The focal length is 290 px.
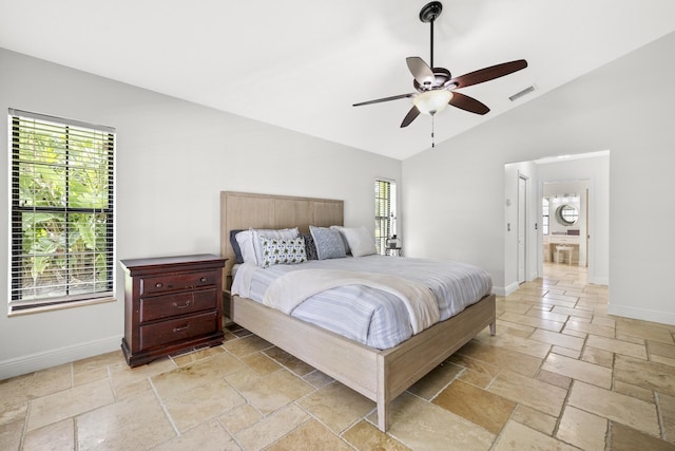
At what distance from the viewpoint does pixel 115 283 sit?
2.80m

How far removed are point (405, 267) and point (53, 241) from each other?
10.3 feet

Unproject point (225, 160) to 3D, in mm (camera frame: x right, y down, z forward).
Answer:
(-1345, -783, 3514)

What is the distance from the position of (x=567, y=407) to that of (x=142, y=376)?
3093mm

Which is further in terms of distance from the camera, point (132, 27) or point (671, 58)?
point (671, 58)

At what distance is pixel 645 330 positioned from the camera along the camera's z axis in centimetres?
329

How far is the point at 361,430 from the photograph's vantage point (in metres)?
1.74

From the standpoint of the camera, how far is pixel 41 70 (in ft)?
7.97

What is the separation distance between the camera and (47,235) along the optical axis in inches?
97.8

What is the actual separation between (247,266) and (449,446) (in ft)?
7.59

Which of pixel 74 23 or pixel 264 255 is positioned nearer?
pixel 74 23

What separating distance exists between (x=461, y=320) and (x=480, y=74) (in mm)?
1977

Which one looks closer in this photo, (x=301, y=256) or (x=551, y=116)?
(x=301, y=256)

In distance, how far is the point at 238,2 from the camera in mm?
2100

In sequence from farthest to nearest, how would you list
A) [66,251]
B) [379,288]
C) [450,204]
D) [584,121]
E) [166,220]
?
[450,204]
[584,121]
[166,220]
[66,251]
[379,288]

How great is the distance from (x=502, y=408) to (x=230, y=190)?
10.9 feet

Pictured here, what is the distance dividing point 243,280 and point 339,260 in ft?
3.69

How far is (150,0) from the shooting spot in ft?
6.48

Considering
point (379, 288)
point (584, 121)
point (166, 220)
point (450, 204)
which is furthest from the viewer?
point (450, 204)

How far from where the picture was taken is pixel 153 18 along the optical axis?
2.12 meters

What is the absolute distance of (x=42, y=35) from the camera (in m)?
2.16

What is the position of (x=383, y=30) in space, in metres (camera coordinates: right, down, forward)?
(0.41, -1.73, 2.60)

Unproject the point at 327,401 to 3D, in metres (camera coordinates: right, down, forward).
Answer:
(-0.07, 1.22, 2.03)
